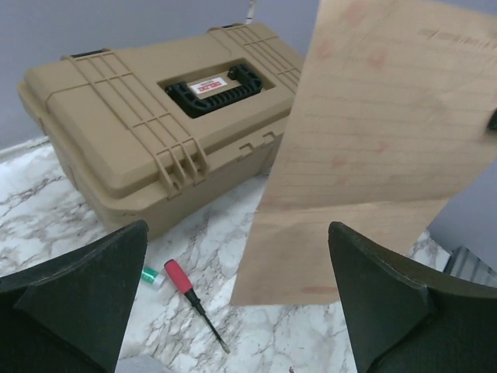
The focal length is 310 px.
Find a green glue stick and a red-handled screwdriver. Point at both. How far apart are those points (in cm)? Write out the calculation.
Green glue stick: pixel (151, 276), depth ≈ 46.0 cm
Red-handled screwdriver: pixel (175, 271), depth ≈ 47.0 cm
Difference in the image plane ≈ 3.5 cm
Depth difference = 47.0 - 46.0 = 1.0 cm
Straight-line distance = sqrt(difference in the image plane^2 + depth difference^2) = sqrt(3.5^2 + 1.0^2) = 3.6 cm
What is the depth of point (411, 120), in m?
0.148
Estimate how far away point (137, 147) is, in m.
0.338
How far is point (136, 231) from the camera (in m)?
0.135
